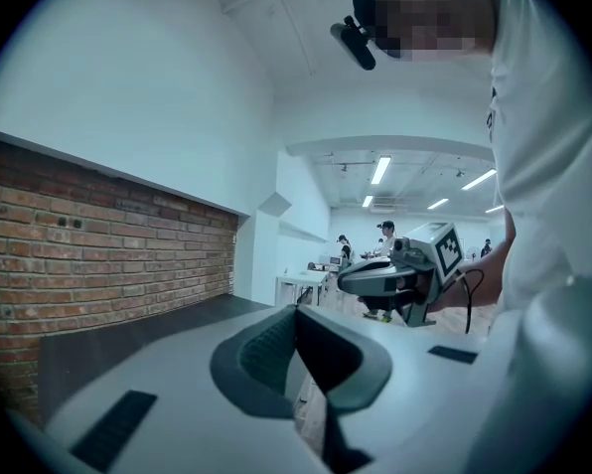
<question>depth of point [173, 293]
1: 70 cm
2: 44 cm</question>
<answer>1: 70 cm</answer>
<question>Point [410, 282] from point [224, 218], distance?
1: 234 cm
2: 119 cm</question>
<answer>2: 119 cm</answer>
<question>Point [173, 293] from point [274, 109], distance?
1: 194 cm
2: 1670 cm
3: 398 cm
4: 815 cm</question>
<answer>1: 194 cm</answer>
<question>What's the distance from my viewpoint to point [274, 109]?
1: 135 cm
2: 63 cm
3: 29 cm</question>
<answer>1: 135 cm</answer>
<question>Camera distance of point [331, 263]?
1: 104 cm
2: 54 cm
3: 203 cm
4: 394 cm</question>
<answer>4: 394 cm</answer>
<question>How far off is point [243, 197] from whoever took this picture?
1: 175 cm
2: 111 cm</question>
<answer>2: 111 cm</answer>
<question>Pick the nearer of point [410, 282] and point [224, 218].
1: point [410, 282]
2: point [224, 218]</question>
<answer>1: point [410, 282]</answer>
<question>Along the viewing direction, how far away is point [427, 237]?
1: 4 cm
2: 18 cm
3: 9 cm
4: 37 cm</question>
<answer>2: 18 cm</answer>
